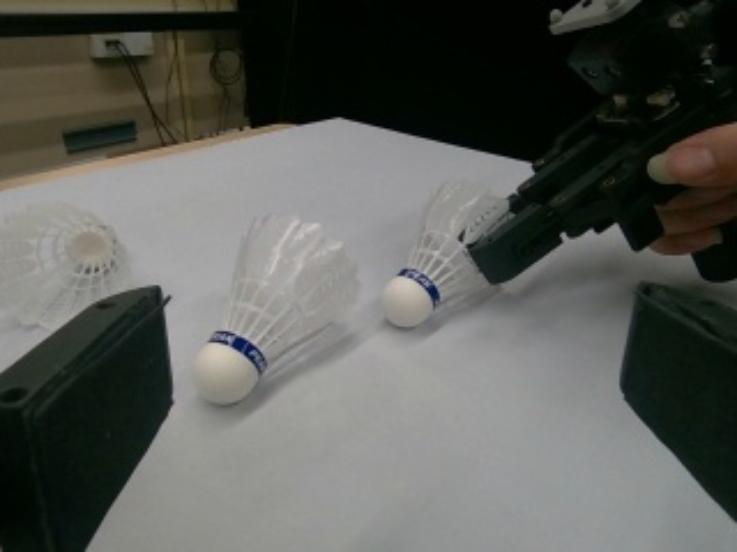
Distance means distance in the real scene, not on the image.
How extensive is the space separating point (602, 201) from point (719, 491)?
186mm

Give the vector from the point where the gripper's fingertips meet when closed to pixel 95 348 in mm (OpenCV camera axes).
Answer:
(-44, 4, -43)

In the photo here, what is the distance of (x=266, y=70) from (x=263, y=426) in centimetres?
142.4

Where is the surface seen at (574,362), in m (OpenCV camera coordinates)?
(0.099, 0.042, 0.245)

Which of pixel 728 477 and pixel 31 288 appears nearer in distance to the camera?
pixel 728 477

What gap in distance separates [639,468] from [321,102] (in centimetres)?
151.1

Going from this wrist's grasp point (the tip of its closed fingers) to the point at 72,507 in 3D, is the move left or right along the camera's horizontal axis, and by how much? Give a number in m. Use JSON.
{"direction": "left", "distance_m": 0.043}

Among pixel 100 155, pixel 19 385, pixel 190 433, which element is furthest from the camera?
pixel 100 155

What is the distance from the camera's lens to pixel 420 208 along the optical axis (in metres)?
0.41

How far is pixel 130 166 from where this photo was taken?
45.7 centimetres

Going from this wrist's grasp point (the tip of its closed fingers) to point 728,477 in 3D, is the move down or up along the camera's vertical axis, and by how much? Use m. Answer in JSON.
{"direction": "down", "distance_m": 0.023}

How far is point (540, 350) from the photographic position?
0.25 m

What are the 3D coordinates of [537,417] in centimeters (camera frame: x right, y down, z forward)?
(7.1, 5.9, 21.3)

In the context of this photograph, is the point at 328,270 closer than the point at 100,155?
Yes

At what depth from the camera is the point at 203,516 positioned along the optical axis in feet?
0.54

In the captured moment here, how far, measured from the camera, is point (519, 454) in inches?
7.70

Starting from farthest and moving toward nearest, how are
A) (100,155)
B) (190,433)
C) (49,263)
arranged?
(100,155) > (49,263) > (190,433)

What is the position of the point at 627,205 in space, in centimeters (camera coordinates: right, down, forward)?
(11.9, -3.3, 23.6)

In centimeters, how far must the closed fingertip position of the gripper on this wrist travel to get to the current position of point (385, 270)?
20.4

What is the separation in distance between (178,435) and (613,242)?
31.6 cm

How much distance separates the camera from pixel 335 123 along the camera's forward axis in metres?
0.65

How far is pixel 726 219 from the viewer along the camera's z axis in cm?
25.7

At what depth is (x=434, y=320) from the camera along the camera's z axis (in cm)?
27.1

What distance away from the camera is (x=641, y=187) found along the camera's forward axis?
23.6 centimetres

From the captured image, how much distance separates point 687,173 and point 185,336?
242 millimetres

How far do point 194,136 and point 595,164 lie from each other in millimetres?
1616

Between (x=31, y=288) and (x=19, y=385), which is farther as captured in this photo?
(x=31, y=288)
